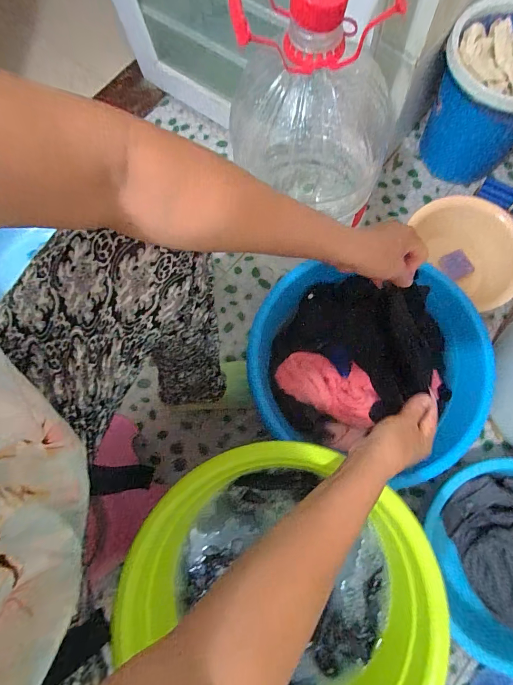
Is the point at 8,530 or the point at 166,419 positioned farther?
the point at 166,419

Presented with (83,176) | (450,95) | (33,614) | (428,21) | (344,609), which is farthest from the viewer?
(450,95)

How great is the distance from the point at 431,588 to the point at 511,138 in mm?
880

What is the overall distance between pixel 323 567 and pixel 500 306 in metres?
0.780

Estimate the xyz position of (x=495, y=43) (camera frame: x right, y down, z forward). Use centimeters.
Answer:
(48.9, -60.7, 65.6)

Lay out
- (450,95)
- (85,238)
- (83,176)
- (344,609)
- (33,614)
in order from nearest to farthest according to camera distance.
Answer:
1. (83,176)
2. (33,614)
3. (85,238)
4. (344,609)
5. (450,95)

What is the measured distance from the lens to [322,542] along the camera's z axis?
281mm

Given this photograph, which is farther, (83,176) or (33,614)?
(33,614)

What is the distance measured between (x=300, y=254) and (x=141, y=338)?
19.6 centimetres

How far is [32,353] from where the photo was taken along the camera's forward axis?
36.8cm

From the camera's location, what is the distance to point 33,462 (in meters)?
0.295

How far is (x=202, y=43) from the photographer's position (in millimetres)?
780

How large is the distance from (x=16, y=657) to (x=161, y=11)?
107.4 centimetres

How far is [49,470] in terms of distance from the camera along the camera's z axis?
1.017 ft

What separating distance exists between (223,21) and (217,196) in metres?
0.669

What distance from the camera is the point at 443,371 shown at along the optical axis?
0.628m

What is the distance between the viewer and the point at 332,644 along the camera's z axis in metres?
0.470

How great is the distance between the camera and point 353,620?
1.543ft

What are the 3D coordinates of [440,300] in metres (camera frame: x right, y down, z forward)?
(0.351, -0.079, 0.619)

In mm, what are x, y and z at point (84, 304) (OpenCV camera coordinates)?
(-163, -37, 347)

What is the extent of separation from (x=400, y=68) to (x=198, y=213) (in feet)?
2.164

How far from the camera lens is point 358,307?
0.678 m
